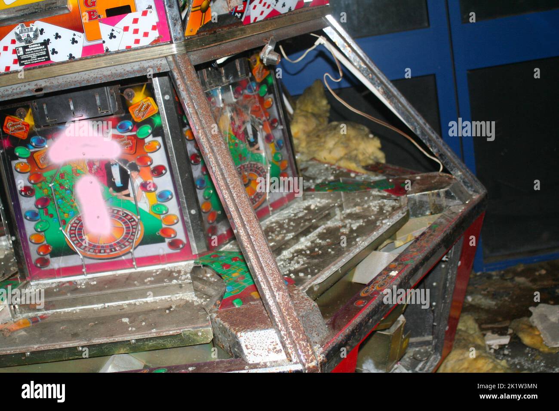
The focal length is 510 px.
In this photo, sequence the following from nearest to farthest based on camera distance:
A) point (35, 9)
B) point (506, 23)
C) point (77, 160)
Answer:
point (35, 9)
point (77, 160)
point (506, 23)

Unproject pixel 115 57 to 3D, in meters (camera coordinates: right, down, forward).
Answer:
(-0.45, -0.41, 1.38)

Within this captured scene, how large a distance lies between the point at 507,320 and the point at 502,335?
15 centimetres

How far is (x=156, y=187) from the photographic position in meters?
1.72

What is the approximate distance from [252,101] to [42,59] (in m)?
0.81

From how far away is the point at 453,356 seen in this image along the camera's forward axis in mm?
2334

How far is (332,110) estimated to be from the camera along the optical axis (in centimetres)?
306

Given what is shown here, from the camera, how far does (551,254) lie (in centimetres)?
308

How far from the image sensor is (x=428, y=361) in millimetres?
2170

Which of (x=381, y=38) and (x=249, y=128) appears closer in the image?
(x=249, y=128)

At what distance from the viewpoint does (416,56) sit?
9.16ft

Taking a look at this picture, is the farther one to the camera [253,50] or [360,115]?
[360,115]

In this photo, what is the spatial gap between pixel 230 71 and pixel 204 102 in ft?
1.76

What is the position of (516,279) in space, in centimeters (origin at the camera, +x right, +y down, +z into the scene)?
(141, 44, 301)

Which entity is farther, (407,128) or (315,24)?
(407,128)

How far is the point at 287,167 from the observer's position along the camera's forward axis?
218cm

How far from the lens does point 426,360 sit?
218 centimetres

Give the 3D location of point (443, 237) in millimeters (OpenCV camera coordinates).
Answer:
(571, 112, 1760)

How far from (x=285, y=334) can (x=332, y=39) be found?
127 centimetres

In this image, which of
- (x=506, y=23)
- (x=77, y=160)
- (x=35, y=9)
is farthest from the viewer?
(x=506, y=23)

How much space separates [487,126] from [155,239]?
2.04 m

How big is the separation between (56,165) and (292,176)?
946mm

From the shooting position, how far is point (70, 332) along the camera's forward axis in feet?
4.96
